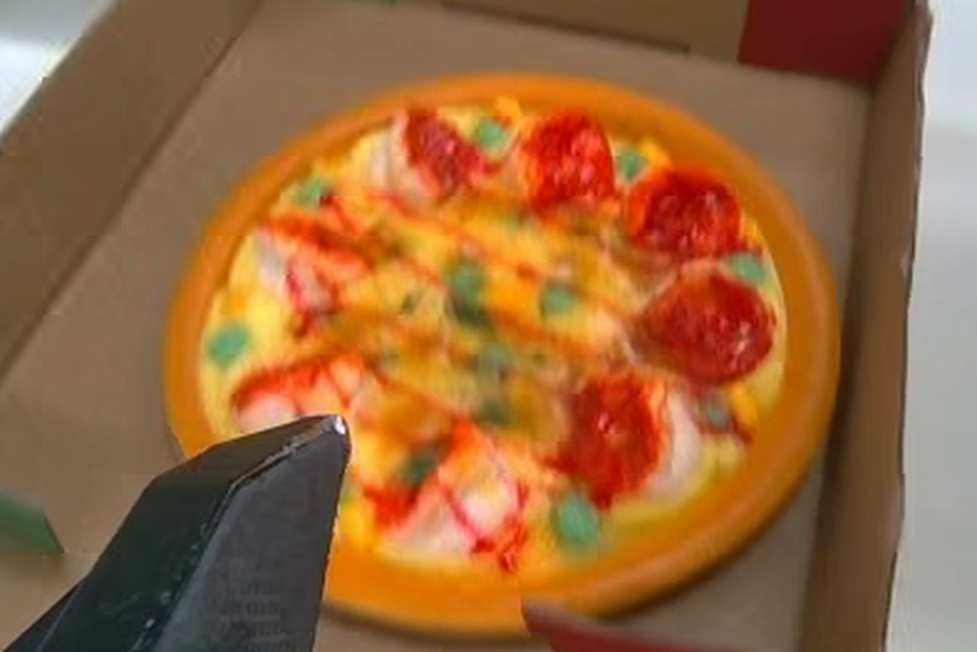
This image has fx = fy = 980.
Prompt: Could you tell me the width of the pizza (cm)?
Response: 14.6

